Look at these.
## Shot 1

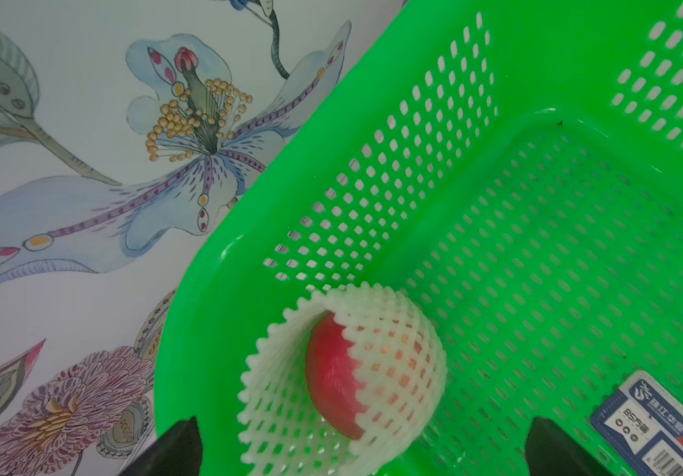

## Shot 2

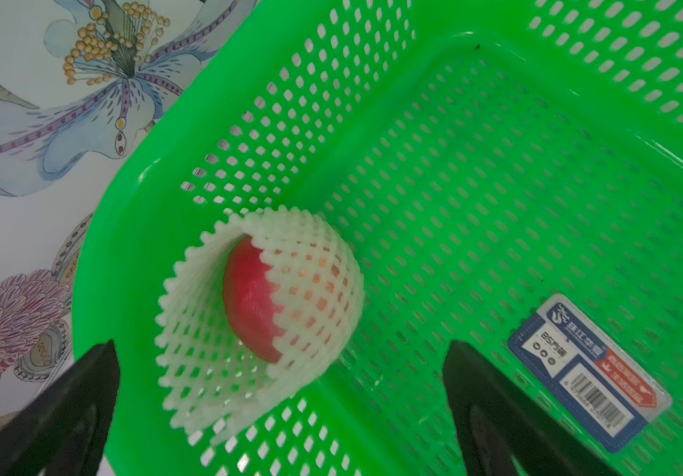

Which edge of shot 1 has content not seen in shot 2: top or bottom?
Top

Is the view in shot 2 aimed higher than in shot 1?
No

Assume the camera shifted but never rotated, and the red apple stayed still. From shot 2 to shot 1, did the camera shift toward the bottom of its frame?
No

